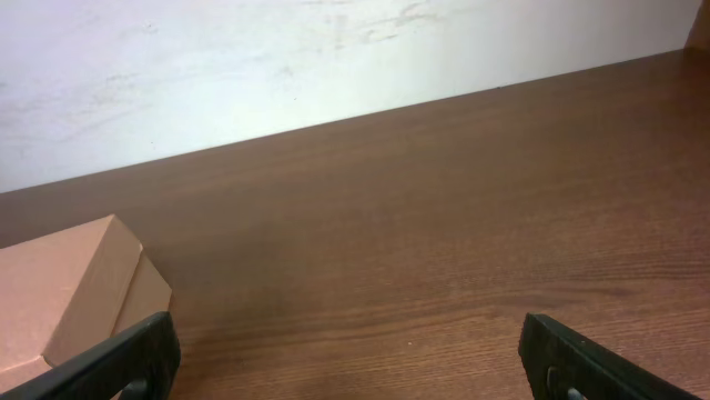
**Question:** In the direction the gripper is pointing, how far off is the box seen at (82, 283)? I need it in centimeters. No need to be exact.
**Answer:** 12cm

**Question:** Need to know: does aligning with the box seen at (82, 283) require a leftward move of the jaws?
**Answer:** yes

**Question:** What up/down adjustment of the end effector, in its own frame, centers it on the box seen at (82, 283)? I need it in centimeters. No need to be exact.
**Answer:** 8cm down

